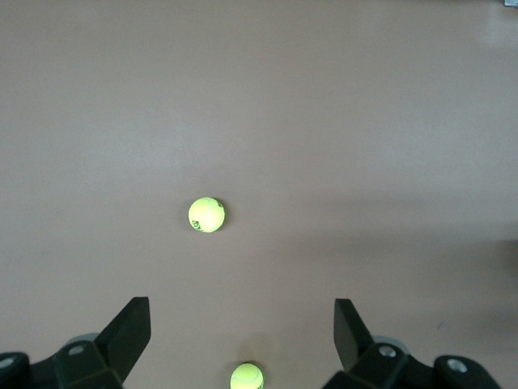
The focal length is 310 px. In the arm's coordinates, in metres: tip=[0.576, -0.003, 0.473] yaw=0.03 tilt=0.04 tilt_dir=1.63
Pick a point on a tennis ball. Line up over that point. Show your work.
Tennis ball: at (205, 211)
Going straight down, the gripper lands at: (257, 217)
Error right in the image ≈ -0.094 m
Error up in the image ≈ 0.019 m
Image right, in the arm's axes = (cos(yaw), sin(yaw)) = (cos(0.03), sin(0.03)) = (1.000, 0.030)
Image up, in the arm's axes = (-sin(yaw), cos(yaw)) = (-0.030, 1.000)
Move = error right × image right + error up × image up = -0.094 × (1.000, 0.030) + 0.019 × (-0.030, 1.000) = (-0.095, 0.016) m
Goal = tip + move = (0.576, -0.003) + (-0.095, 0.016) = (0.481, 0.013) m
Length of the move = √((-0.095)² + 0.016²) = 0.096 m
Already lined up (within 0.02 m)? 0.096 ≥ 0.02, so no
